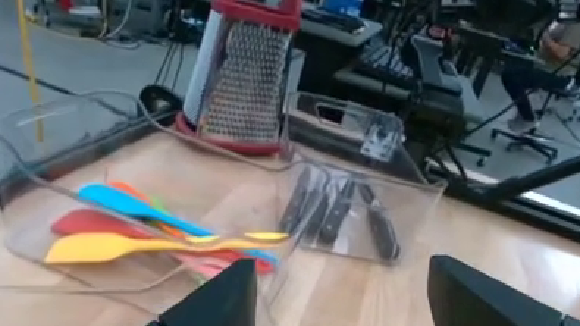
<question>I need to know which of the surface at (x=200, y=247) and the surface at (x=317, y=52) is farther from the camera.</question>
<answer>The surface at (x=317, y=52).</answer>
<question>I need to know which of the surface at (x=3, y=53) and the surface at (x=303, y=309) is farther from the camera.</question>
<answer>The surface at (x=3, y=53).</answer>
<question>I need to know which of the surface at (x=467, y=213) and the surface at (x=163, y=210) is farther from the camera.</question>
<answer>The surface at (x=467, y=213).</answer>
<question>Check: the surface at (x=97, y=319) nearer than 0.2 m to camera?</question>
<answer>No.</answer>
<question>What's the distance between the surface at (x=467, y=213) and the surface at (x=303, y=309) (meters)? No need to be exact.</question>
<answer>0.40 m.</answer>
